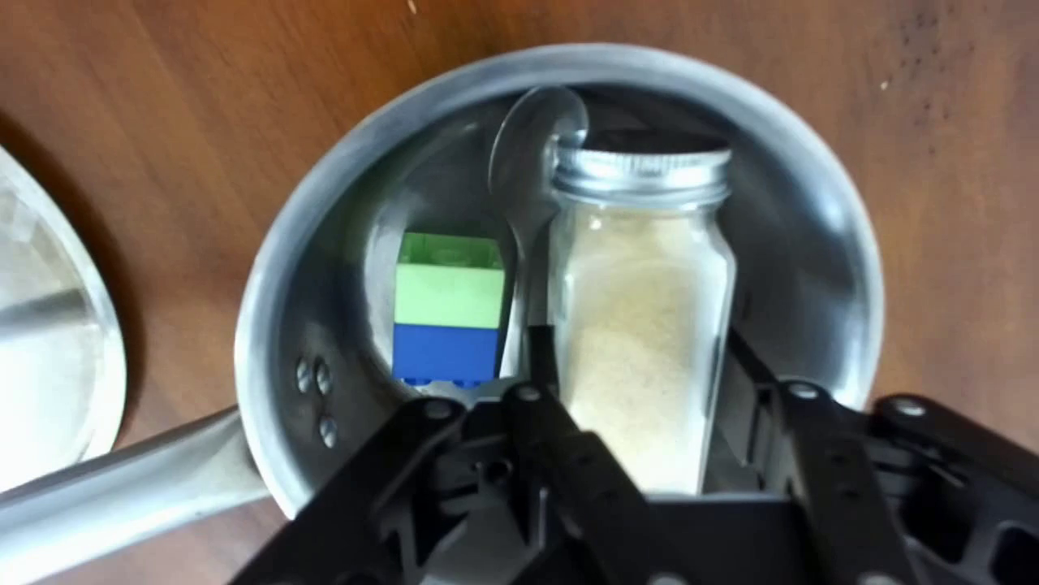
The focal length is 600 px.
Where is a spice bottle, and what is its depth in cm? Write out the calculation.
Location: (645, 268)
Edges: (548, 313), (728, 318)
Size in the image = √((728 − 548)² + (318 − 313)²) = 180 px
Real size ≈ 4.5 cm
Depth = focal length × real size / size in the image = 600 × 4.5 / 180 = 15.0 cm
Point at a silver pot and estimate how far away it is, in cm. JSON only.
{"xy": [868, 277], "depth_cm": 15.5}
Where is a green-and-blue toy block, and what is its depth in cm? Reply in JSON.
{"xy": [448, 312], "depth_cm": 17.5}
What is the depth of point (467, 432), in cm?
11.9
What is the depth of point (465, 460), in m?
0.115
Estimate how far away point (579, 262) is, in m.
0.143
